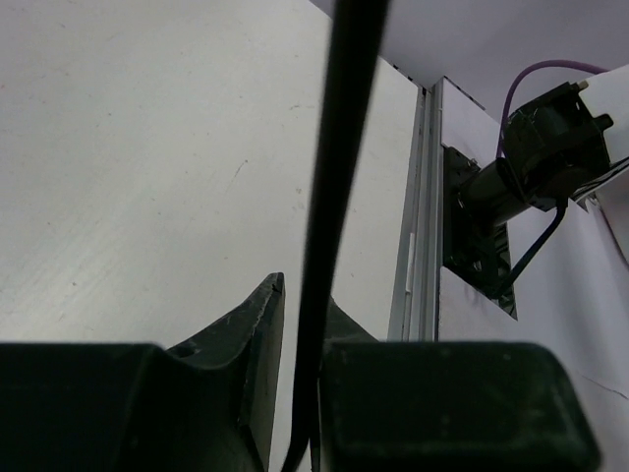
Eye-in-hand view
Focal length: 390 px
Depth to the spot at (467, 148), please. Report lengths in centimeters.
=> 53.5
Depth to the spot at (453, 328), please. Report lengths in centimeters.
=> 33.3
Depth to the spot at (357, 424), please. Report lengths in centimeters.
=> 3.0
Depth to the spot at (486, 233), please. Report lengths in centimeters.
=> 43.3
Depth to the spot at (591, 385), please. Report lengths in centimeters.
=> 42.5
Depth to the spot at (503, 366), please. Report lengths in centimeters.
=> 3.3
